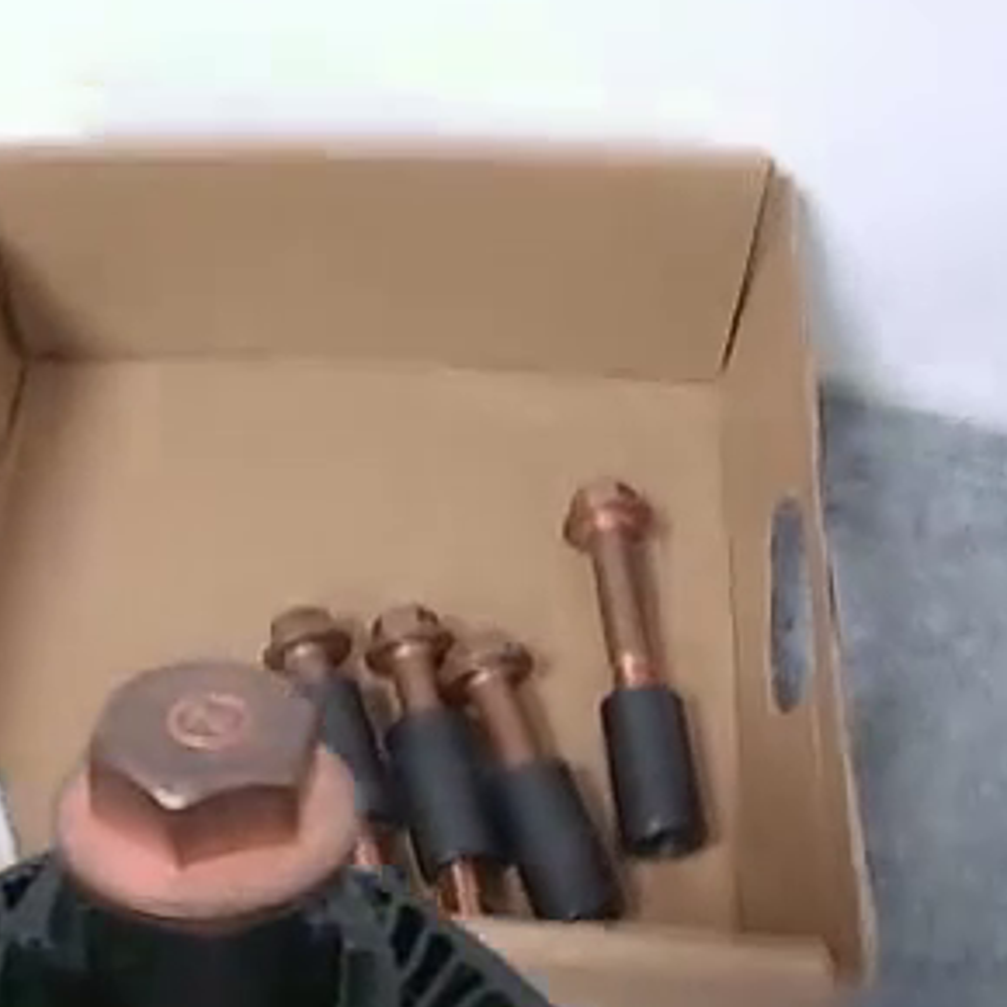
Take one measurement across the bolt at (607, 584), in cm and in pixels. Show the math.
Physical span ≈ 4.6 cm
Opposite edges: (603, 480), (612, 671)
Apparent span = √((612 − 603)² + (671 − 480)²) = 191 px
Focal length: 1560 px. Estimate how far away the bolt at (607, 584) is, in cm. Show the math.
Distance = focal length × physical span ÷ apparent span = 1560 × 4.6 ÷ 191 = 37.6 cm
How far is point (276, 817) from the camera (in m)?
0.107
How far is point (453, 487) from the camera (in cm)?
38.7
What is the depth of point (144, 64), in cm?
38.2
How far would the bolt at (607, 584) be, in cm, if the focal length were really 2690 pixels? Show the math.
Distance = focal length × physical span ÷ apparent span = 2690 × 4.6 ÷ 191 = 64.8 cm
